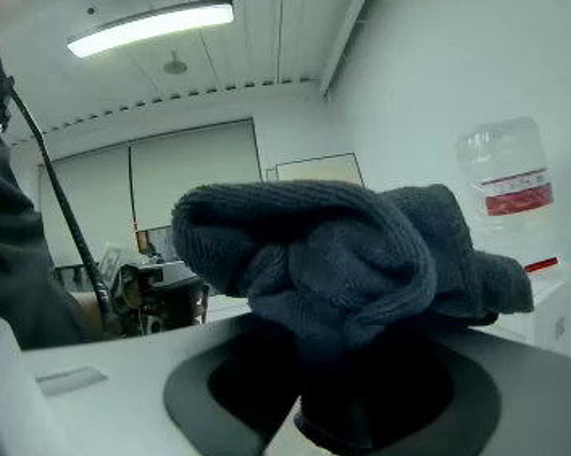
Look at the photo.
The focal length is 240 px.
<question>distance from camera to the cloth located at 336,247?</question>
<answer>7.5 cm</answer>
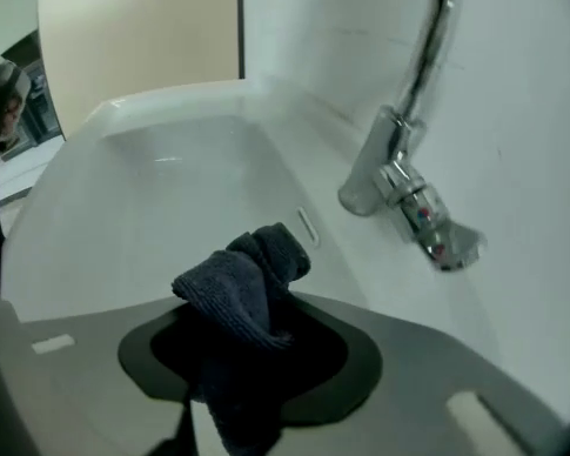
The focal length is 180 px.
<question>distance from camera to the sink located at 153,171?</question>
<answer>31.6 cm</answer>
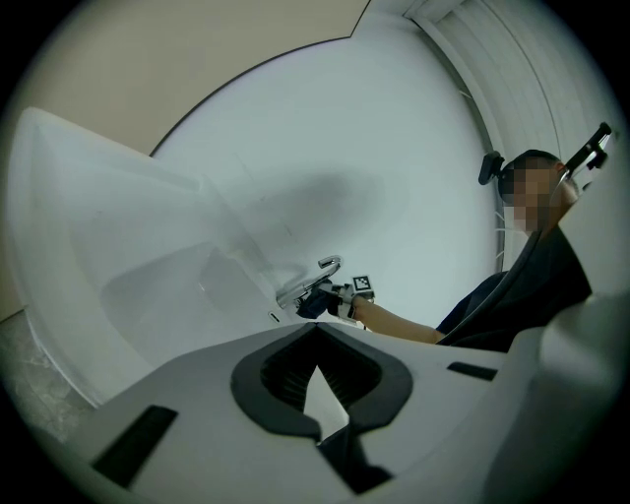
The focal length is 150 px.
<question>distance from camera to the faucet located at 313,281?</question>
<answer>52.3 cm</answer>
